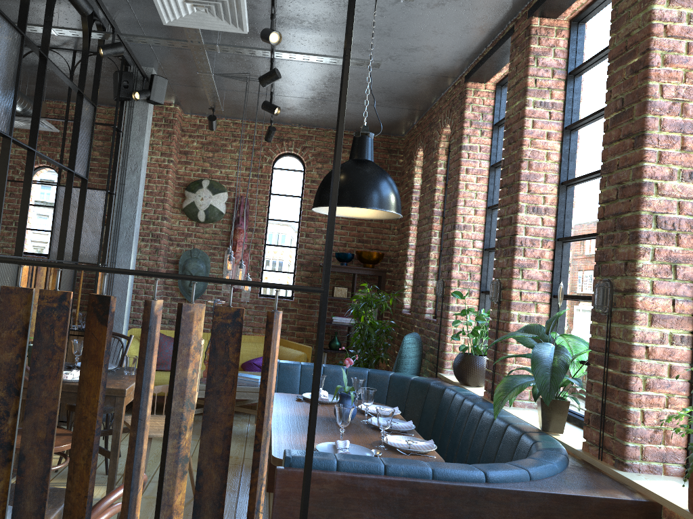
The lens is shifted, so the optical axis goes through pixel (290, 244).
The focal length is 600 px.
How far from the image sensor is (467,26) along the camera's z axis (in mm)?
4154

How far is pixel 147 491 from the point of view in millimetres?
3841

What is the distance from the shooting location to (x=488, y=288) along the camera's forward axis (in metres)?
4.74

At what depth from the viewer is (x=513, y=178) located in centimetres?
371

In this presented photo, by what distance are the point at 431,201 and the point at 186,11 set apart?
3123 millimetres

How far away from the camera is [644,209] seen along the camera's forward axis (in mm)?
2387

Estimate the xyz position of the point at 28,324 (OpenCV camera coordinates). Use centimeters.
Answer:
(-50, 15, 113)

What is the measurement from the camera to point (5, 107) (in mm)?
3261

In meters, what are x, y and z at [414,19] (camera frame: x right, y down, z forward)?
(0.86, -1.56, 4.13)

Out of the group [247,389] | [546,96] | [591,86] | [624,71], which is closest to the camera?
[624,71]

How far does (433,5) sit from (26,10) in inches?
98.6

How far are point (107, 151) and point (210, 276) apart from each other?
1.92 m

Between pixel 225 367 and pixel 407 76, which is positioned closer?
pixel 225 367

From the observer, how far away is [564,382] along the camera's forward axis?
9.38 feet

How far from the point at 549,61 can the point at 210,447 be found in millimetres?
3433

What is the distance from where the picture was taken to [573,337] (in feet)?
10.1

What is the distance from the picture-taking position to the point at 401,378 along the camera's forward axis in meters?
4.40

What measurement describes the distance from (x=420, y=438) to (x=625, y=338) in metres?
1.24

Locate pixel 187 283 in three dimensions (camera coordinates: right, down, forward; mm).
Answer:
(-1196, 459, 6945)

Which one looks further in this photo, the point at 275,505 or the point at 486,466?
the point at 486,466

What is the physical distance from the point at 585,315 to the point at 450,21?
2166mm

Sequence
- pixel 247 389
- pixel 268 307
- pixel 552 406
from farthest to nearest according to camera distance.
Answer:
1. pixel 268 307
2. pixel 247 389
3. pixel 552 406

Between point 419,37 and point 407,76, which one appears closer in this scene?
point 419,37
